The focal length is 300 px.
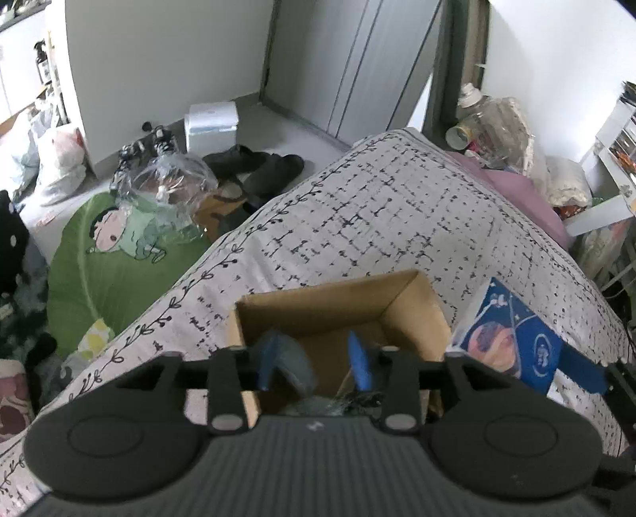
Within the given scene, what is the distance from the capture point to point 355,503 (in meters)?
0.038

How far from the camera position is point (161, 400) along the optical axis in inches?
2.51

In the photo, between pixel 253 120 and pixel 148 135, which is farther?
pixel 253 120

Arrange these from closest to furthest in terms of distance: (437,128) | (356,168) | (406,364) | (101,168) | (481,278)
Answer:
(406,364) → (481,278) → (356,168) → (437,128) → (101,168)

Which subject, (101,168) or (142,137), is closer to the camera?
(101,168)

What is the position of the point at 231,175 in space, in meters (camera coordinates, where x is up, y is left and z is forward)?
(0.320, 0.296, 0.996)

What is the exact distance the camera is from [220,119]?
1.001m

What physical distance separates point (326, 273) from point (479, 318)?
0.671 feet

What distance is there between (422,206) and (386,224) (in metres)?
0.084

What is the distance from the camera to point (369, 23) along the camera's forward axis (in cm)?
82.8

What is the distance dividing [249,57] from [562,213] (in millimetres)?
1400

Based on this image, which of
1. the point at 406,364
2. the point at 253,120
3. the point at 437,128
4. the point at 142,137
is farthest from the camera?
the point at 253,120

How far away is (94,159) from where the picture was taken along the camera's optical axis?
0.849m

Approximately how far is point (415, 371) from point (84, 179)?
1252 millimetres

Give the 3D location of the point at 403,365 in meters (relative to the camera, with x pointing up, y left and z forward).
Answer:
(-0.031, -0.028, 0.085)

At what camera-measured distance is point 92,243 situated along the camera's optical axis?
2.480 ft

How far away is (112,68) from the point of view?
0.659 meters

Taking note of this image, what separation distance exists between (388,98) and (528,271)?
0.904m

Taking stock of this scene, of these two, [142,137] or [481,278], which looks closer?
[481,278]

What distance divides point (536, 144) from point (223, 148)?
1077 millimetres

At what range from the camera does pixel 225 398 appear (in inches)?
2.70

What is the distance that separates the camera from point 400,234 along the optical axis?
0.386 m

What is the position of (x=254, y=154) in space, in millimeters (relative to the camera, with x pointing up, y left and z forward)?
(416, 223, 1041)
